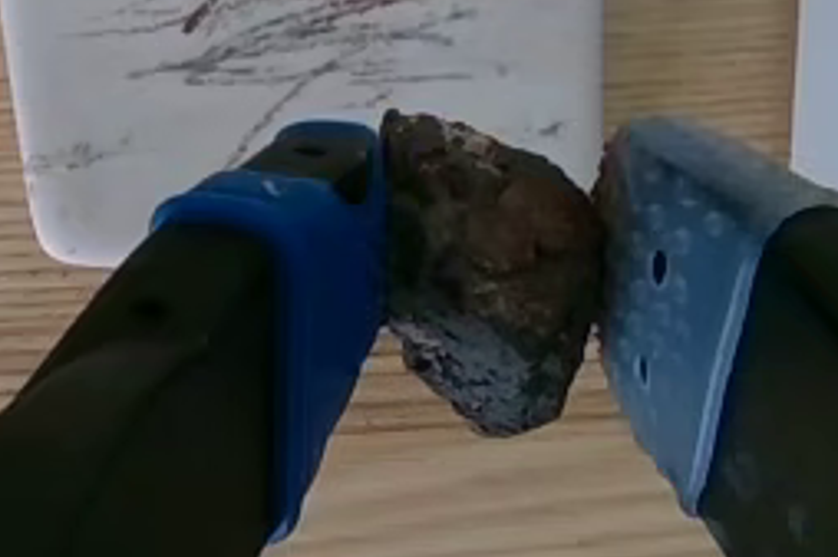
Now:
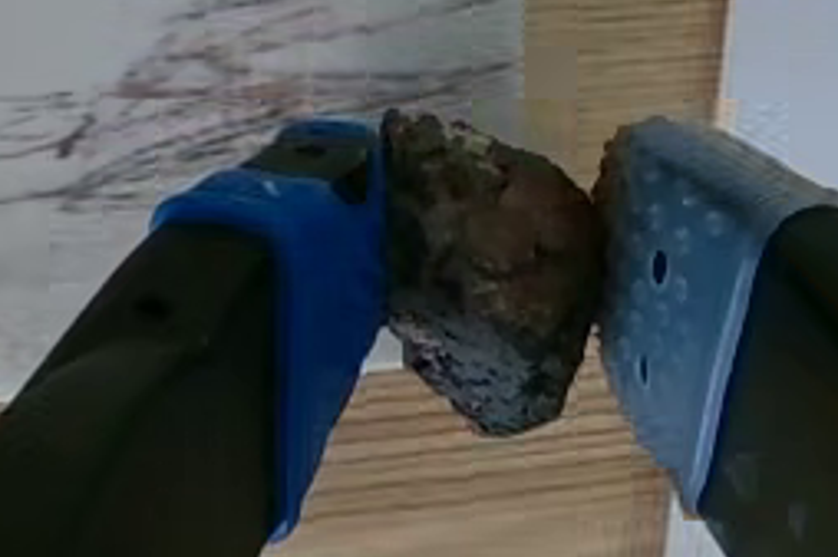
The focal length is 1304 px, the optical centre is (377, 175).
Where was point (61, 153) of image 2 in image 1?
[187, 28]
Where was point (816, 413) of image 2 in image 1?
on the gripper
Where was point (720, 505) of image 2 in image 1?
on the gripper
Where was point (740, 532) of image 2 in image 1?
on the gripper
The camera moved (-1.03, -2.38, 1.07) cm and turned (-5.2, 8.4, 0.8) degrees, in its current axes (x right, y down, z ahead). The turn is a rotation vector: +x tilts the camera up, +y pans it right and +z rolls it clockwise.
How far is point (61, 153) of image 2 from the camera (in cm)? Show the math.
Same point in image 1: (187, 28)
Lens distortion: small
Corrected for the turn = (187, 28) rotated by (5.2, -8.4, -0.8) degrees = (-22, -96)
Parallax in y = -96 - 153 = -249 px
Pixels from centre = -96 - 175 = -271 px
Depth = (focal length · move down - pixels from centre · move ahead) / parallax = (1304 · (-2.38) - (-271) · 1.07) / (-249) = (-3103.52 - (-289.97)) / (-249) = -2813.55 / (-249) = 11.3 cm
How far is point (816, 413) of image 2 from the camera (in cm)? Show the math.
Same point in image 1: it moves with the camera, so can't triangulate
Estimated depth ≈ 10.3 cm
